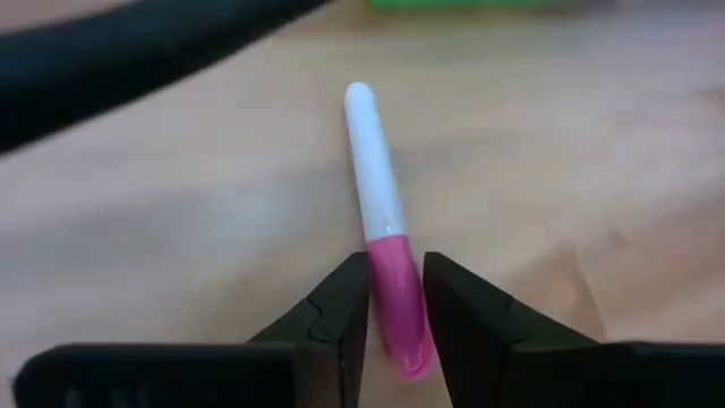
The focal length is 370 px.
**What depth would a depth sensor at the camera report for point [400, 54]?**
10.9 cm

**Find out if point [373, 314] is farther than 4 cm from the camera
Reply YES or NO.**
YES

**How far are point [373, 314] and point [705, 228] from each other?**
11.9 cm

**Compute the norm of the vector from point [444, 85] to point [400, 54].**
1.6 cm

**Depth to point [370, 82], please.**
10.5 cm

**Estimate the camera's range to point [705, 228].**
12.3 cm

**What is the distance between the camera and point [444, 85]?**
11.1 cm

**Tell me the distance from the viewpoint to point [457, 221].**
10.2 cm

